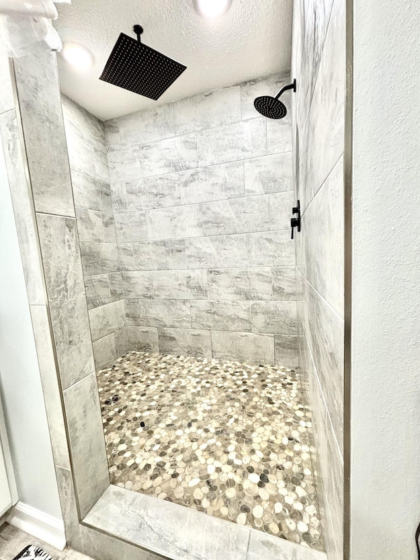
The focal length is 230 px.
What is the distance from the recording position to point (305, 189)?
3.17 ft

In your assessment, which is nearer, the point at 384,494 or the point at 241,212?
the point at 384,494

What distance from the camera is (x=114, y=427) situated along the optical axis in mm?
1372

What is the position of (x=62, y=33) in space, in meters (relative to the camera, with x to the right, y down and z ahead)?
(-0.88, -1.46, 1.37)

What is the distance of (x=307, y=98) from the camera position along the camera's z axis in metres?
0.81

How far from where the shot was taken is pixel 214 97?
192 centimetres

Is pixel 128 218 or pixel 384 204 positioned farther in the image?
pixel 128 218

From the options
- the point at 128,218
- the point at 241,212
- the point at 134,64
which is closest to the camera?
the point at 134,64

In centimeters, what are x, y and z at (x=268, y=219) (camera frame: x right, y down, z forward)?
(48, -50, 189)

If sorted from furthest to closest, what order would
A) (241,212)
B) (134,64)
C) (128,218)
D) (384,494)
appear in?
(128,218) > (241,212) > (134,64) > (384,494)

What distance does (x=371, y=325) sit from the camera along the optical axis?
338mm

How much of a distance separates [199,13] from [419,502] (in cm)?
208

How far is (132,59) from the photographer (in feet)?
4.52

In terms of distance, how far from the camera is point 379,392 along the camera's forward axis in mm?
343

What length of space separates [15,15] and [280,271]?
1.82 m

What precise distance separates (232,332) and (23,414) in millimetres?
1528

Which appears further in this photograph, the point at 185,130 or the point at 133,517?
the point at 185,130

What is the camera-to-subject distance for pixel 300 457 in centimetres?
107

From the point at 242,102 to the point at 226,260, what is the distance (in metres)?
1.28

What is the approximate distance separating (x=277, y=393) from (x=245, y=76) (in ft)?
7.80

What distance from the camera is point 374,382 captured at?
0.34 metres

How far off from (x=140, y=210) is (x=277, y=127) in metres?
1.40

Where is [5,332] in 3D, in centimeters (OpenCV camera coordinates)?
(-77, 20, 86)
